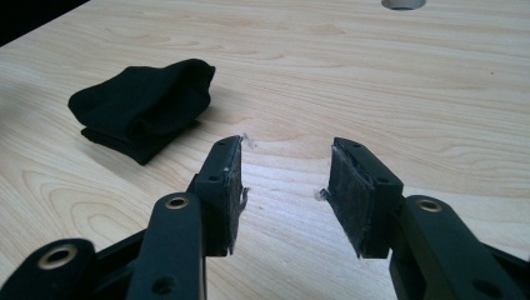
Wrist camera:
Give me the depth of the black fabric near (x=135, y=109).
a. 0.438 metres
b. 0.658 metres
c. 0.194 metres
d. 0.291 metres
c. 0.194 metres
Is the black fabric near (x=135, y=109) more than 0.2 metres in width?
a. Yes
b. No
b. No
